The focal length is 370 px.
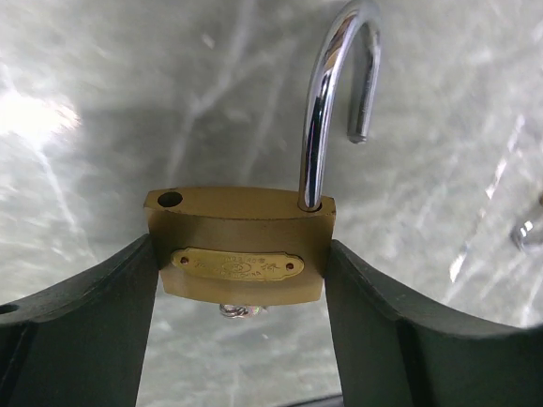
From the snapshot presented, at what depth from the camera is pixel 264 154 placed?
0.511 ft

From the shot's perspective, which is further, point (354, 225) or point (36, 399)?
point (354, 225)

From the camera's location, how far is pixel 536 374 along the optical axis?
40mm

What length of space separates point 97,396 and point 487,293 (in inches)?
10.25

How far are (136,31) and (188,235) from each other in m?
0.07

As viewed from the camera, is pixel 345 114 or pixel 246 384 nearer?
pixel 345 114

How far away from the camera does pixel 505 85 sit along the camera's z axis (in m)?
0.17

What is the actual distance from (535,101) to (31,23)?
0.706ft

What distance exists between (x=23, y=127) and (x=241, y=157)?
80 mm

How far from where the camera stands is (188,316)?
193 mm

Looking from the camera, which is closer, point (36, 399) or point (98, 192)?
point (36, 399)

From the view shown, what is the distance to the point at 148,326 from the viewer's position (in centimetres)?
12.7

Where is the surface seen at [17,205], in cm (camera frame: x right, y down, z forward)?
(-9.8, 0.1, 13.7)

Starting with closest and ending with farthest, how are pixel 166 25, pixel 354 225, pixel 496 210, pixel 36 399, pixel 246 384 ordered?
1. pixel 36 399
2. pixel 166 25
3. pixel 354 225
4. pixel 496 210
5. pixel 246 384

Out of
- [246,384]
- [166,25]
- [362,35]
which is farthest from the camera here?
[246,384]

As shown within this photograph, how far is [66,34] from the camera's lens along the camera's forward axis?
0.373 ft

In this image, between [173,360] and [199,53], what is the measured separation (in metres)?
0.17

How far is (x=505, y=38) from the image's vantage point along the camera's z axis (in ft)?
0.52

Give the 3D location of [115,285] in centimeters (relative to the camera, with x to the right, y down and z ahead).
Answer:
(-4.2, 2.2, 9.7)

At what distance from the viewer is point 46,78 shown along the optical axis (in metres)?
0.12

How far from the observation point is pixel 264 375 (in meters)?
0.24

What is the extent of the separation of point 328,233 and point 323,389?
0.622 feet

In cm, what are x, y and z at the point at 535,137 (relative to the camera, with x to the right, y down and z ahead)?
(13.7, -3.4, 19.4)
